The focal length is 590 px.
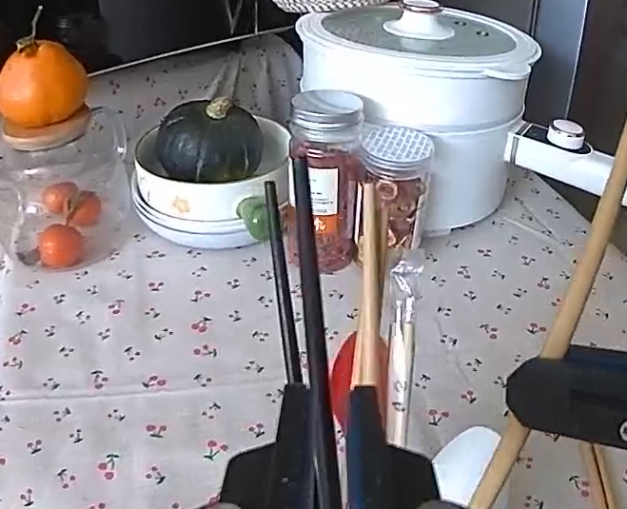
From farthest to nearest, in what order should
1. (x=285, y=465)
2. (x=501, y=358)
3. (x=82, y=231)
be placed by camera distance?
1. (x=82, y=231)
2. (x=501, y=358)
3. (x=285, y=465)

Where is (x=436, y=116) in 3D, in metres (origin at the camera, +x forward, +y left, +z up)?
(0.468, -0.101, 0.114)

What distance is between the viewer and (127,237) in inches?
21.20

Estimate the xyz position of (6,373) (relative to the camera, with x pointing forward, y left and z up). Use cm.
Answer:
(38.9, 23.0, -8.8)

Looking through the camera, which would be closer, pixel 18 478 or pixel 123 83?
pixel 18 478

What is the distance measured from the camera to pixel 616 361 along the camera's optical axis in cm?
13.4

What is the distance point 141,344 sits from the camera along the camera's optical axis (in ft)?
1.39

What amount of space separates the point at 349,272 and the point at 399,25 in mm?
237

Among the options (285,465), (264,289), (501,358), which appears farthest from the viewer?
(264,289)

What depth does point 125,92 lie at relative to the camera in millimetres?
651

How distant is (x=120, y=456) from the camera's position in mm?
344

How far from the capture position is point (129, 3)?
574 mm

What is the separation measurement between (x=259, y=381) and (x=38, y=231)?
24.6 centimetres

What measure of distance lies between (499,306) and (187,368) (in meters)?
0.26

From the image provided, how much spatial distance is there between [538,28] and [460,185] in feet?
1.04

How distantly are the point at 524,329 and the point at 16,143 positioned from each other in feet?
1.47

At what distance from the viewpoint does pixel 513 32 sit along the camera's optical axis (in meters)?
0.55

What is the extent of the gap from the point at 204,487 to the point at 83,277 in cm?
23.8

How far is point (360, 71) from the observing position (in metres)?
0.47

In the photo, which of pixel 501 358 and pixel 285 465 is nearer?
pixel 285 465

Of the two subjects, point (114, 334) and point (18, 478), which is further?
point (114, 334)

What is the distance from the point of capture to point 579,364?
0.13 metres

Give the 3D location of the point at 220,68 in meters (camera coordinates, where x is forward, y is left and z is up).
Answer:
(0.739, 0.124, 0.244)
